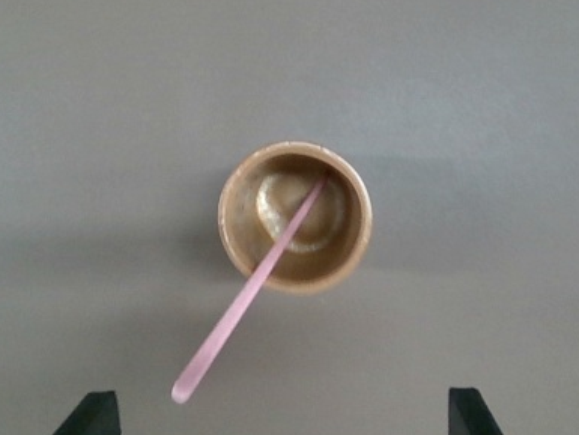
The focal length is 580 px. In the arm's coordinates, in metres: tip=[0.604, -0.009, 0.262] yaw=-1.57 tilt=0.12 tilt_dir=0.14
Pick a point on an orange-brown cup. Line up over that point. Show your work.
Orange-brown cup: at (316, 240)
Where the gripper would land: (311, 273)
Gap right in the image ≈ 0.005 m
Gap up in the image ≈ 0.026 m
Image right, in the arm's axes = (cos(yaw), sin(yaw)) = (cos(-1.57), sin(-1.57)) = (0.001, -1.000)
Image up, in the arm's axes = (-sin(yaw), cos(yaw)) = (1.000, 0.001)
Move = gap right * image right + gap up * image up = 0.005 * (0.001, -1.000) + 0.026 * (1.000, 0.001) = (0.026, -0.005) m
Target = tip + move = (0.604, -0.009) + (0.026, -0.005) = (0.630, -0.014) m
Length of the move = sqrt(0.026^2 + (-0.005)^2) = 0.026 m
Lined up before moving (within 0.02 m)? 0.026 >= 0.02, so no
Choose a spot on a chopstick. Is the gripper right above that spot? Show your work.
Chopstick: at (244, 301)
Where the gripper would land: (311, 273)
Gap right in the image ≈ -0.025 m
Gap up in the image ≈ 0.010 m, ignoring height (the point only appears below the landing spot because of the viewpoint)
Image right, in the arm's axes = (cos(yaw), sin(yaw)) = (cos(-1.57), sin(-1.57)) = (0.001, -1.000)
Image up, in the arm's axes = (-sin(yaw), cos(yaw)) = (1.000, 0.001)
Move = gap right * image right + gap up * image up = -0.025 * (0.001, -1.000) + 0.010 * (1.000, 0.001) = (0.010, 0.025) m
Target = tip + move = (0.604, -0.009) + (0.010, 0.025) = (0.614, 0.016) m
Length of the move = sqrt(0.010^2 + 0.025^2) = 0.027 m
Lined up (within 0.02 m)? 0.027 >= 0.02, so no
